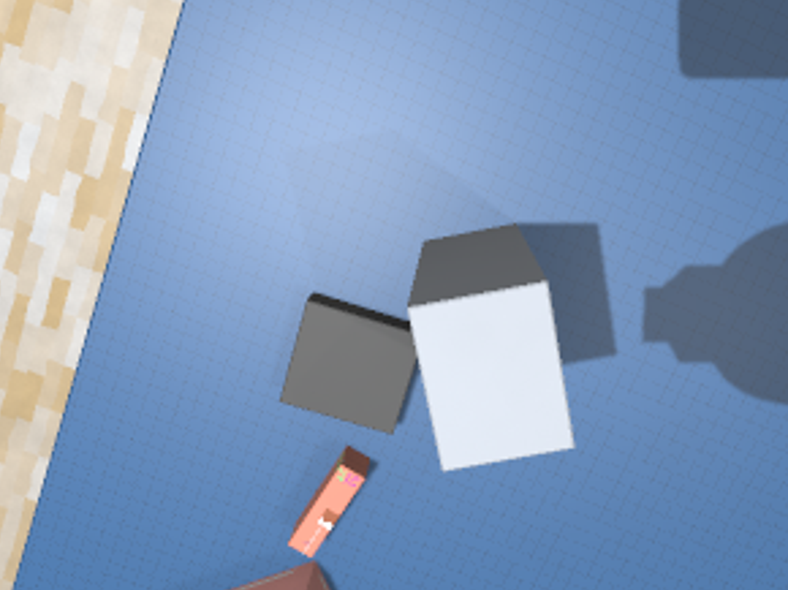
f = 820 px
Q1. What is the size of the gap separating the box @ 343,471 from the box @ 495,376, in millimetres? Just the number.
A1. 76

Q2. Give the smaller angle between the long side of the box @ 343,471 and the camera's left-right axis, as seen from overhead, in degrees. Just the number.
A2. 58

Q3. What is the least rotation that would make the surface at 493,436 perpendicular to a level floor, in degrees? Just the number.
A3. 90

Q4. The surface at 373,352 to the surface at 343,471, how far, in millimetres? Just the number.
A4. 68

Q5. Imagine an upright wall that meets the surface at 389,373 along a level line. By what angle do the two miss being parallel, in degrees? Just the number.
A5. 90

